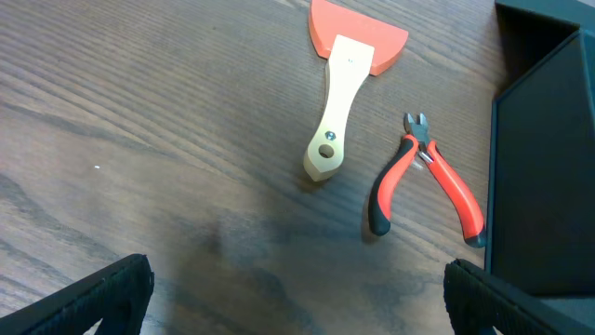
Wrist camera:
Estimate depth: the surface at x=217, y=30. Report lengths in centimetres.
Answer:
24.9 centimetres
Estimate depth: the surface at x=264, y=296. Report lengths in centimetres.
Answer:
16.9 centimetres
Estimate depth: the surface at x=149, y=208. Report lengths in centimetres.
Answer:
17.8 centimetres
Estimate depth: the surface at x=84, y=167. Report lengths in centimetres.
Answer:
18.1 centimetres
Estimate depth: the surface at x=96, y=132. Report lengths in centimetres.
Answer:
19.2 centimetres
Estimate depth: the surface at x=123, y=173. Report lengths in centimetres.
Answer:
18.4 centimetres
